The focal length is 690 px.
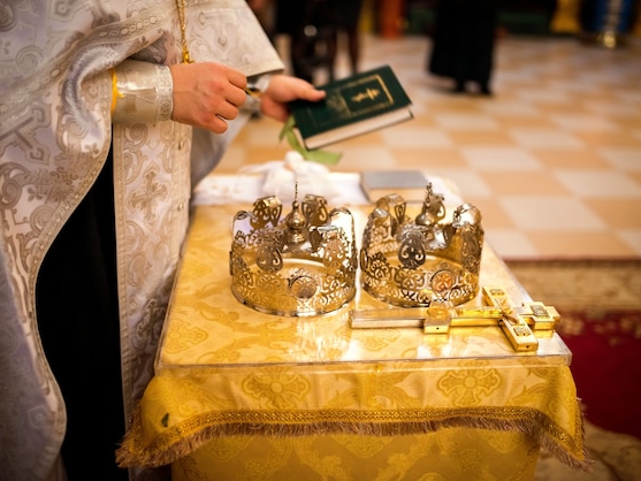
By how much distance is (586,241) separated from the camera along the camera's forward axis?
296cm

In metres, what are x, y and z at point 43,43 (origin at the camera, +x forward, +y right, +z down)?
(1.03, -0.41, -0.29)

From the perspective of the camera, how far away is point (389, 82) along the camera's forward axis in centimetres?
152

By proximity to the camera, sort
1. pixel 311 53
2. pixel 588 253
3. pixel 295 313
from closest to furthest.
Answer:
pixel 295 313 → pixel 588 253 → pixel 311 53

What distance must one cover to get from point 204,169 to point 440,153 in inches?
102

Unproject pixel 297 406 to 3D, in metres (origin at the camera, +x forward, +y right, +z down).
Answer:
(1.09, -0.04, 0.26)

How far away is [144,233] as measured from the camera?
4.28 feet

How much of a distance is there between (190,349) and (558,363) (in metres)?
0.58

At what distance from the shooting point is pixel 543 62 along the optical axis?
6717 millimetres

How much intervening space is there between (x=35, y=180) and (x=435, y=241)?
0.77 m

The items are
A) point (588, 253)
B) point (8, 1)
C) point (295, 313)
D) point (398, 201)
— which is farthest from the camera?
point (588, 253)

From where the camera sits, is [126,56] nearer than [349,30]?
Yes

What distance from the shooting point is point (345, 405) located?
1.10 metres

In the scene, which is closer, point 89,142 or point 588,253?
point 89,142

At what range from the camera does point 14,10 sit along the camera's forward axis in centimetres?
101

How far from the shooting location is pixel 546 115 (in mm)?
4944

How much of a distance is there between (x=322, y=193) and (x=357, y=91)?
303 millimetres

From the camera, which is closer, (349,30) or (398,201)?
(398,201)

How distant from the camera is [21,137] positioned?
104 centimetres

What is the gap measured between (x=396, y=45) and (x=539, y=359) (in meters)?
6.63

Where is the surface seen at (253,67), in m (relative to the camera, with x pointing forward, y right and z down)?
(1.54, -0.15, -0.38)

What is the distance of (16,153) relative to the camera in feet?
3.45

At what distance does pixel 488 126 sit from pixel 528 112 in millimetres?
539
